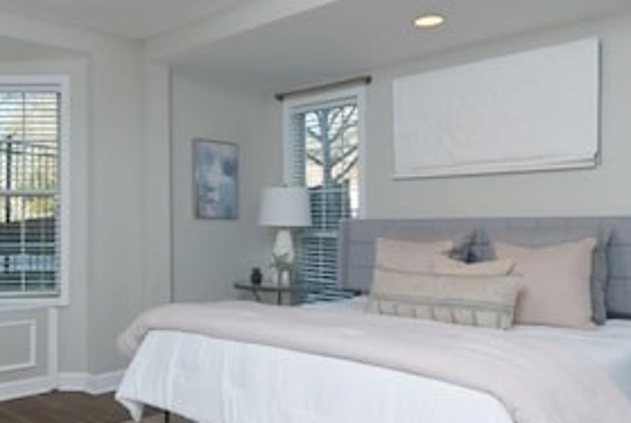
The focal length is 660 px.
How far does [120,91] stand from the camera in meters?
4.68

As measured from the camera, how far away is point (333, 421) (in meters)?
2.62

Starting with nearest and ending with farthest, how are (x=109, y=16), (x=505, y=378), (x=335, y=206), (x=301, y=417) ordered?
(x=505, y=378) → (x=301, y=417) → (x=109, y=16) → (x=335, y=206)

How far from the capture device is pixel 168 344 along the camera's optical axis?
135 inches

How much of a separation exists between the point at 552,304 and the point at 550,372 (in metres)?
1.24

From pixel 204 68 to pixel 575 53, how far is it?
2442 millimetres

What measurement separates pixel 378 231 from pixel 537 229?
108cm

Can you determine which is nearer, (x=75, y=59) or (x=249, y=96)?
(x=75, y=59)

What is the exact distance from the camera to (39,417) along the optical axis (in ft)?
12.3

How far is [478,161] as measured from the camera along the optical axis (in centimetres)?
441

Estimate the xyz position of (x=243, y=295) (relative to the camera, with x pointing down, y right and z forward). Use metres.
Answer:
(0.72, -0.64, 5.59)

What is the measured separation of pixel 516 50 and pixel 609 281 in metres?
1.48

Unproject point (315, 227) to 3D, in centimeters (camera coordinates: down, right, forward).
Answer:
(13, -3, 550)

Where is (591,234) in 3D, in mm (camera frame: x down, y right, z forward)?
(130, 1463, 3861)

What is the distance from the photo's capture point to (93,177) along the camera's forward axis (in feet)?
14.9

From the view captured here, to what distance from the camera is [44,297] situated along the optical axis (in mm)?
4525

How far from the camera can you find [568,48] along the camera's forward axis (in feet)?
13.3

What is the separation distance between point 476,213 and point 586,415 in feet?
7.40

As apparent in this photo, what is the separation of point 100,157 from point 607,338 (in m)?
3.30

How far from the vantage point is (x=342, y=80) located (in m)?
5.21

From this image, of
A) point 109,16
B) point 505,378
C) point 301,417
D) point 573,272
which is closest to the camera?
point 505,378

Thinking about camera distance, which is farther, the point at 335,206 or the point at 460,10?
the point at 335,206

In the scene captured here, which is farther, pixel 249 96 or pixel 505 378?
pixel 249 96
